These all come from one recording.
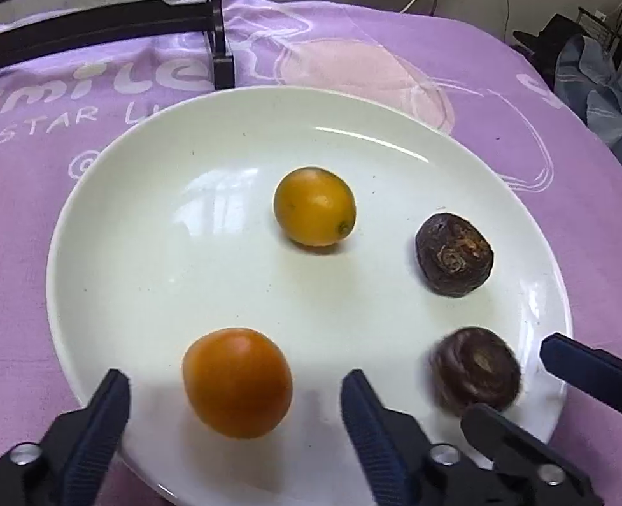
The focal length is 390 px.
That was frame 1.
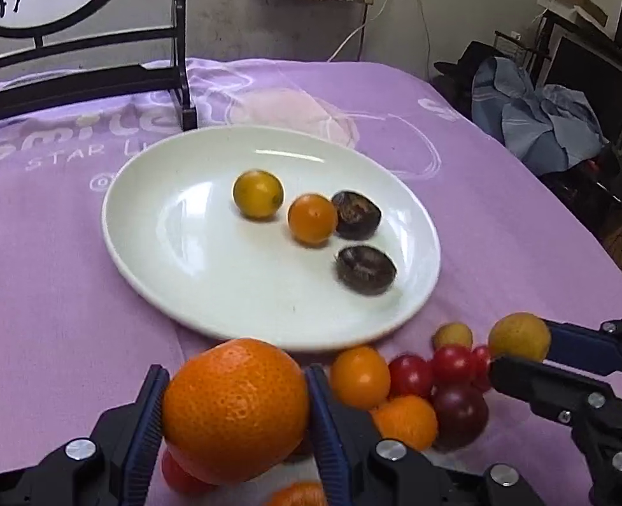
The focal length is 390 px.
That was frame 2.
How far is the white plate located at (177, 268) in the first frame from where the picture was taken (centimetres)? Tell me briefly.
About 17.5 cm.
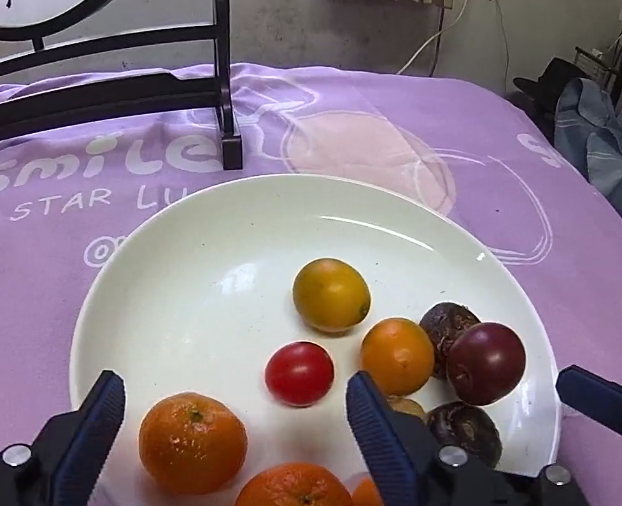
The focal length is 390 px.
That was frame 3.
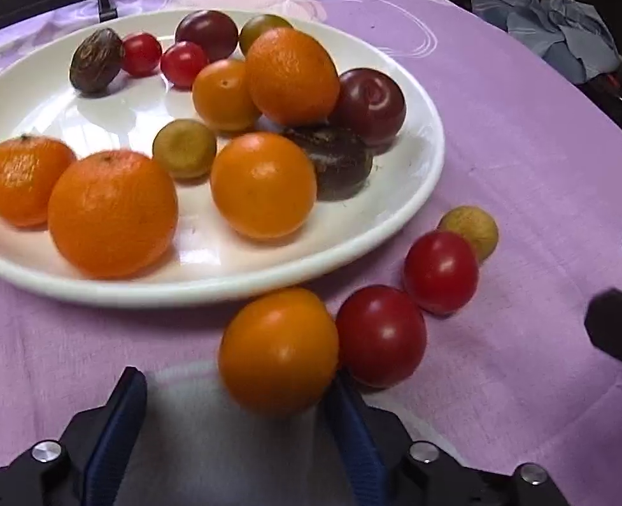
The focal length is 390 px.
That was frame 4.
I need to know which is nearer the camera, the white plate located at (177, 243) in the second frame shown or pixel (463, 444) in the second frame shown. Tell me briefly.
Pixel (463, 444) in the second frame shown sits closer.
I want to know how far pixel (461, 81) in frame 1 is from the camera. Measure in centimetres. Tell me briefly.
Around 35.4 cm.
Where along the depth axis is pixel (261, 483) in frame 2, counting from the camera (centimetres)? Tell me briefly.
The camera is 17.4 cm from pixel (261, 483) in frame 2.
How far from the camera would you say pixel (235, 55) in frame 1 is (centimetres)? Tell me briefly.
Estimated at 33.2 cm.
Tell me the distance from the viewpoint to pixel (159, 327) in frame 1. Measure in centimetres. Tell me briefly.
Somewhere near 15.5 cm.
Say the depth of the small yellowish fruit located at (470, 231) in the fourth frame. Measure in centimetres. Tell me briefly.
The depth is 15.0 cm.
